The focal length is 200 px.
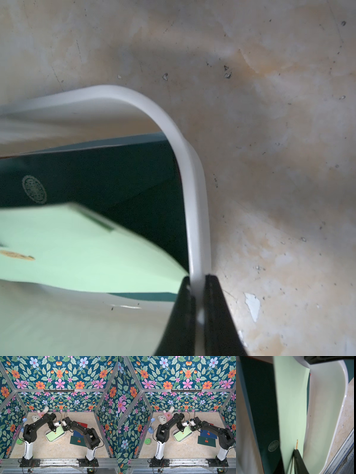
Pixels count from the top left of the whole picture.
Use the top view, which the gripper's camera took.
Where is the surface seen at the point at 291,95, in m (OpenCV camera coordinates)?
(0.087, -0.059, 0.147)

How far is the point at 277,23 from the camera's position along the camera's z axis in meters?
0.149

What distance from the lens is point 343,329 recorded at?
13.8cm

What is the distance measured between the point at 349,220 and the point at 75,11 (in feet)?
0.978

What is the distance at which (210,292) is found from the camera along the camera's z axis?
7.5 centimetres

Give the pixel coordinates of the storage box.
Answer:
(190, 173)

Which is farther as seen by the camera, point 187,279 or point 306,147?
point 306,147

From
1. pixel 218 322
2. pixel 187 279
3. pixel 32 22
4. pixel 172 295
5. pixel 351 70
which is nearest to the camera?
pixel 218 322

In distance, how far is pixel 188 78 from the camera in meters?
0.170

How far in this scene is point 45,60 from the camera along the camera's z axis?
215mm

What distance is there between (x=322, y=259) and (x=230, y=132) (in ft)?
0.368

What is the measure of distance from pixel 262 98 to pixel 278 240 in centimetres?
10.4

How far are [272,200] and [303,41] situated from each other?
11.5 centimetres

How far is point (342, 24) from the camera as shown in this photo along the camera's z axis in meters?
0.136

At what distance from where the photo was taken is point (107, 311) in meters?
0.187

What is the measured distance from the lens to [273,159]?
0.150 meters

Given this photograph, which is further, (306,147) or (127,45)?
(127,45)

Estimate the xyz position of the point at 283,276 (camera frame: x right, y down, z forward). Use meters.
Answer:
(0.081, 0.071, 0.149)
